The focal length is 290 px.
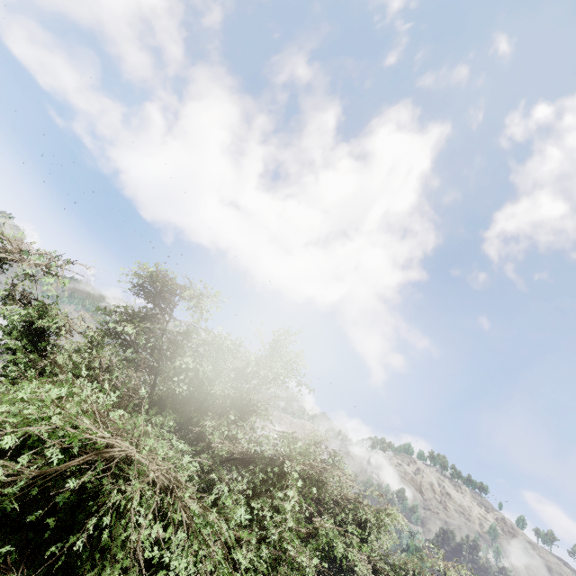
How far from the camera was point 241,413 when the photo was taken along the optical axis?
5.50 meters

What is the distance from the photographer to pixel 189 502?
85.4 inches

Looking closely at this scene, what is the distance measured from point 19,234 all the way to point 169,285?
2.18m

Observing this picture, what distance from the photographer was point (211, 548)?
196 cm

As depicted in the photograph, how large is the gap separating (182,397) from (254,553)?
222cm

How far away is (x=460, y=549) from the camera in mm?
61719

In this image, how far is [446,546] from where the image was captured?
63.9m

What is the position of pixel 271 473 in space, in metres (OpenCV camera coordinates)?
(-0.25, 2.78, 4.31)

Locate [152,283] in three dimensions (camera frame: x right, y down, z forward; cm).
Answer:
(-202, -7, 430)

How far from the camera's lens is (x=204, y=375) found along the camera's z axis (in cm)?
469

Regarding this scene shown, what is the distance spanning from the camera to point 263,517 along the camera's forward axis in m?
5.08

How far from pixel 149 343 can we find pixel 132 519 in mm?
3157

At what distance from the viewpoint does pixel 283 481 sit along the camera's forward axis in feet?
13.9

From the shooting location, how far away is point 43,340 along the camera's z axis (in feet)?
13.9

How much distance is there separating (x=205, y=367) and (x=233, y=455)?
1.81 meters

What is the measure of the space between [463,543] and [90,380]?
88087mm

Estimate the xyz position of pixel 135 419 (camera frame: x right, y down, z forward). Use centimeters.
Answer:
(-135, 116, 254)

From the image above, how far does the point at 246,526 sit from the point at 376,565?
235 inches
